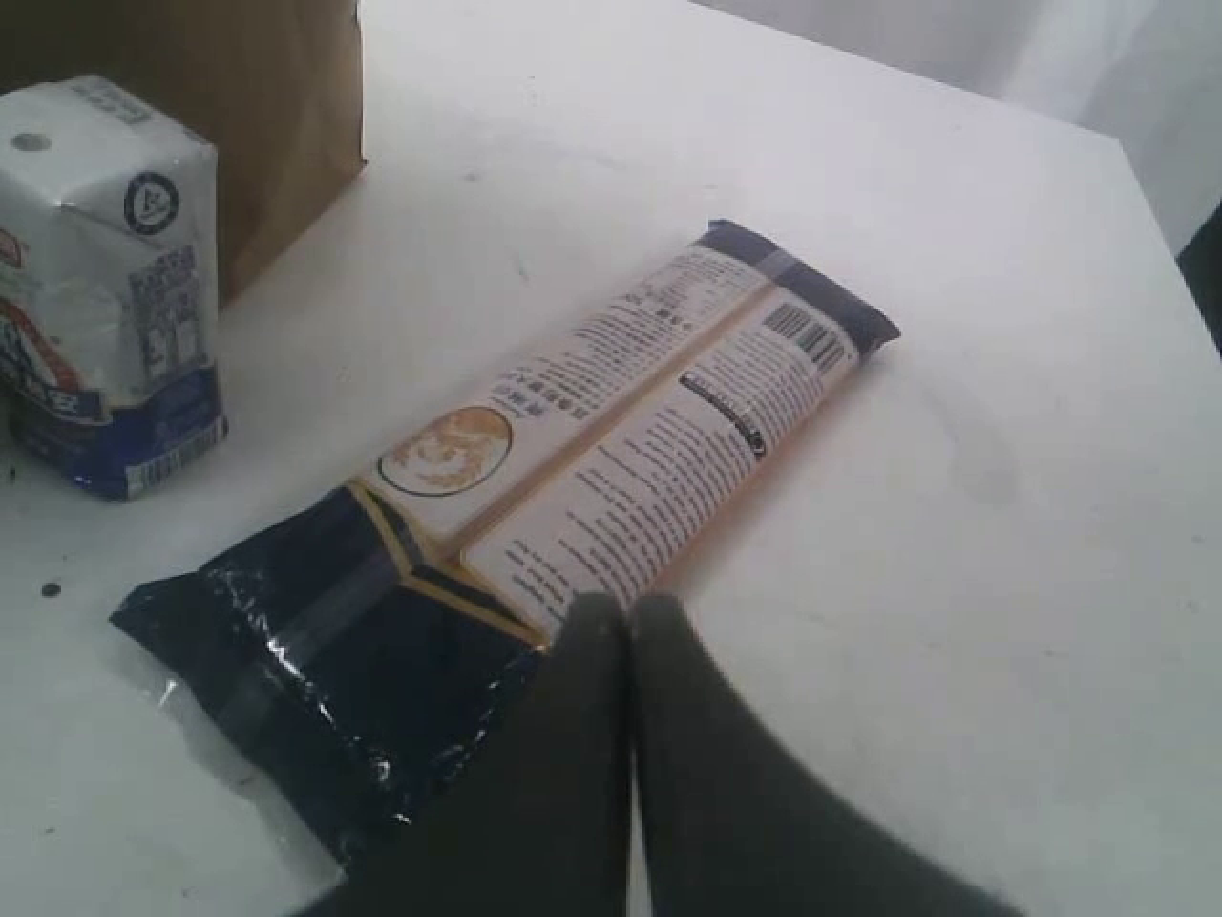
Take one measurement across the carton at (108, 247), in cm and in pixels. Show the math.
True size ≈ 11.6 cm
Opposite edges: (102, 78), (117, 498)
Size in pixels = sqrt((117 - 102)^2 + (498 - 78)^2) = 420 px
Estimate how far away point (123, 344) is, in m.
0.245
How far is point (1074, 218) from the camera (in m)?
0.580
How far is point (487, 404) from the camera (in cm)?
30.9
